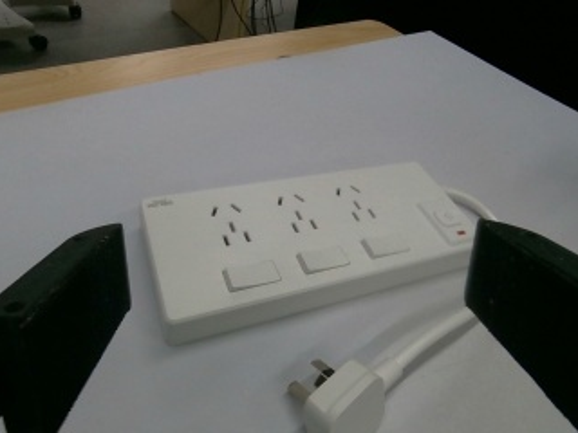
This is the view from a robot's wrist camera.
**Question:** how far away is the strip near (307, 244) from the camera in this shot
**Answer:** approx. 233mm

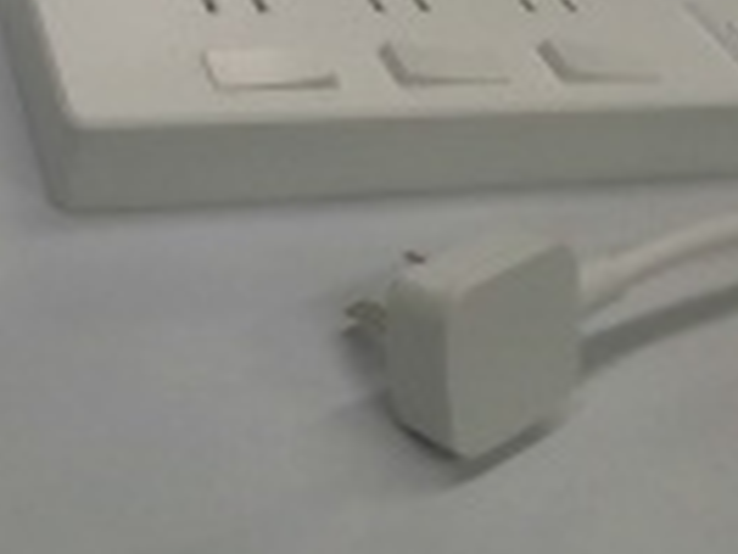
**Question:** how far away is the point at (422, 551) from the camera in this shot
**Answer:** approx. 218mm

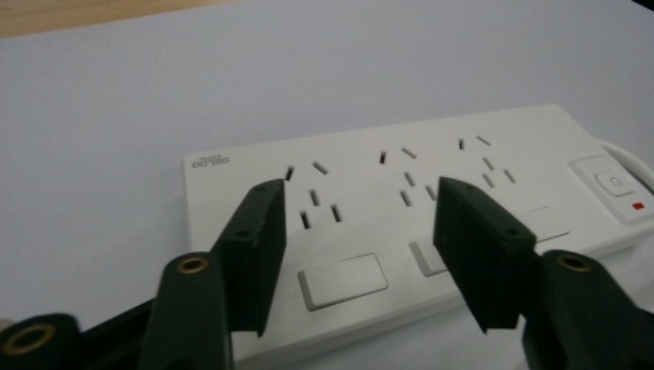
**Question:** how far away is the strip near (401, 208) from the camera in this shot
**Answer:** approx. 137mm

